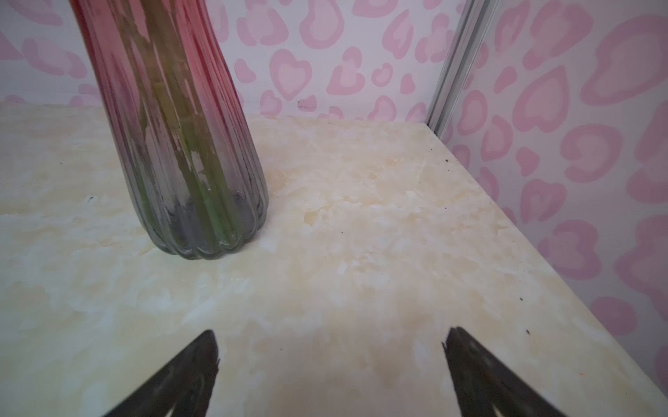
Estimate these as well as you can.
Q1. How far to the side of the end effector does the pink vase at (177, 120) lie?
(1) right: 3 in
(2) left: 3 in
A1. (2) left: 3 in

Q2. From this vantage point, how far off is the pink vase at (177, 120)?
(1) 5 in
(2) 11 in
A2. (1) 5 in

Q3. On the wrist camera, does the arm need to shift up or down to be pointed dead at the pink vase at (177, 120)?
(1) down
(2) up
A3. (2) up

